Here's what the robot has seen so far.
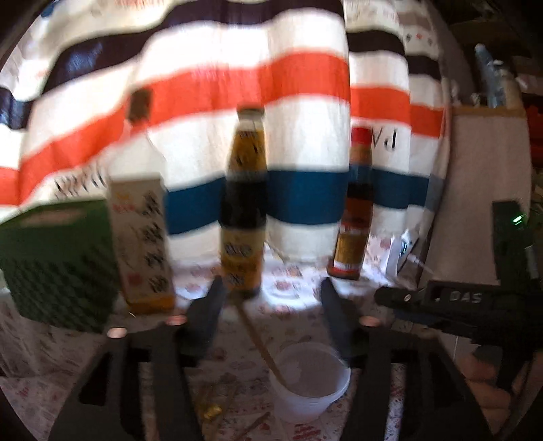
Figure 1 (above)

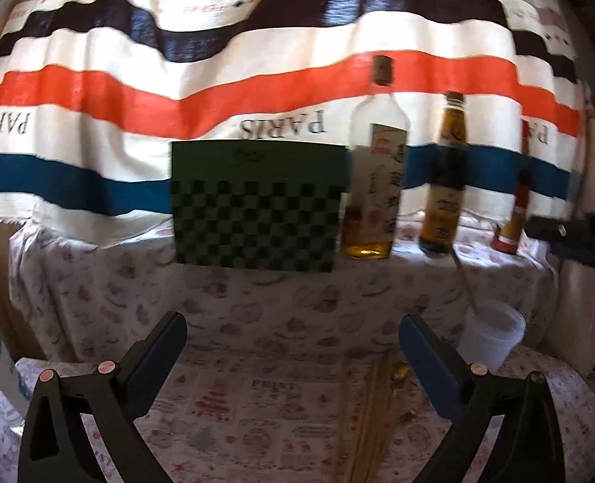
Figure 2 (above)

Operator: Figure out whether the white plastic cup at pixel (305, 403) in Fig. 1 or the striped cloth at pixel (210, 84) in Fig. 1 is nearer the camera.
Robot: white plastic cup
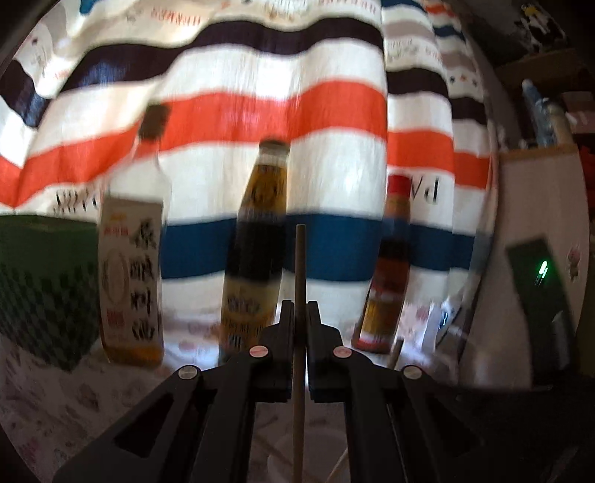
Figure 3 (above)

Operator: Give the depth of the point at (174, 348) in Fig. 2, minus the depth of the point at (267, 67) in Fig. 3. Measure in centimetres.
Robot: -11.9
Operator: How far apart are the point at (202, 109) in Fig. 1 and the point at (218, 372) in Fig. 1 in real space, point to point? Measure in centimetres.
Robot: 35.2
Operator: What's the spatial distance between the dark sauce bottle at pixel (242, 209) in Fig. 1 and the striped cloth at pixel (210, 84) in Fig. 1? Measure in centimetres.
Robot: 15.8
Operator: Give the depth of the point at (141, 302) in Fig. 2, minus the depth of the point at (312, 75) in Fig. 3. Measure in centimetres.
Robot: 9.5
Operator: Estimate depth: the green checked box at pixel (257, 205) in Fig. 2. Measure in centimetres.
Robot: 24.0
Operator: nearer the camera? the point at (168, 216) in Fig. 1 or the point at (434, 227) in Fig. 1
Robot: point at (168, 216) in Fig. 1
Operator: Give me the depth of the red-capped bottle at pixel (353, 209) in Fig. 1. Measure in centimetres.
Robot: 30.8
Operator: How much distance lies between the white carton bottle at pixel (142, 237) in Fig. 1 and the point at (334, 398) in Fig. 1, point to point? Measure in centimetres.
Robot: 27.4
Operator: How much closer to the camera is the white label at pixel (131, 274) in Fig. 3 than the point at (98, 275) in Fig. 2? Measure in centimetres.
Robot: 12.4
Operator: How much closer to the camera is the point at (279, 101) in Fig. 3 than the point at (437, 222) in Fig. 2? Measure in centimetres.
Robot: 9.8
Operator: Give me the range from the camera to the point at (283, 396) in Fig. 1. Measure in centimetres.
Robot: 17.5
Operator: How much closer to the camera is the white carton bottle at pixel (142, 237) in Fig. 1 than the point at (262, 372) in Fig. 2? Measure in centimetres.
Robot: 11.2
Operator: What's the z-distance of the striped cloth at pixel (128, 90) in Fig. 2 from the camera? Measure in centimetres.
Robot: 23.6
